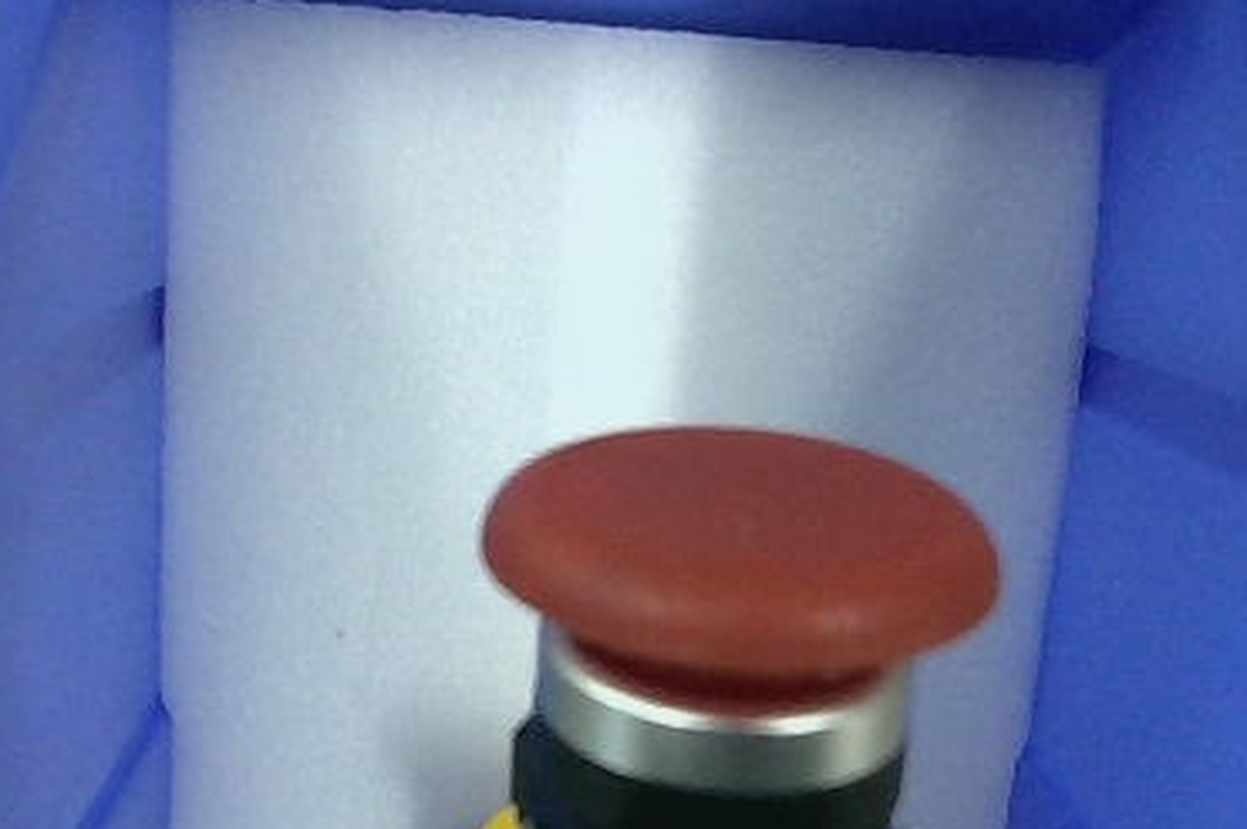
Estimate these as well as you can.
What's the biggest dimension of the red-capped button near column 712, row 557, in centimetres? 4.6cm
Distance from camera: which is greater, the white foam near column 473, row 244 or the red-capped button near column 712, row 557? the white foam
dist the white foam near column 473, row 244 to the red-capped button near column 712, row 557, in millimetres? 168mm
